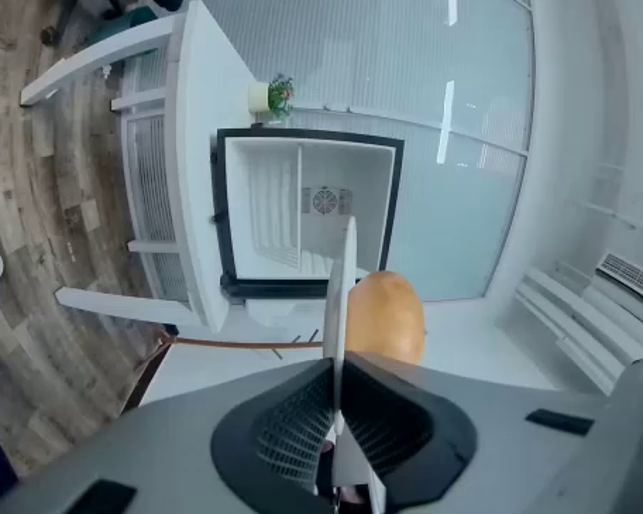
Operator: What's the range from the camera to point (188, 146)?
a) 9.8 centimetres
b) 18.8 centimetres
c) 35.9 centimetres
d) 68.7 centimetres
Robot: c)
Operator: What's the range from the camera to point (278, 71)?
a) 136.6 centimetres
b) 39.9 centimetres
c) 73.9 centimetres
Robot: c)
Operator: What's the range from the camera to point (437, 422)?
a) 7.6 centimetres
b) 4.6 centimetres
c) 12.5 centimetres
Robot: b)
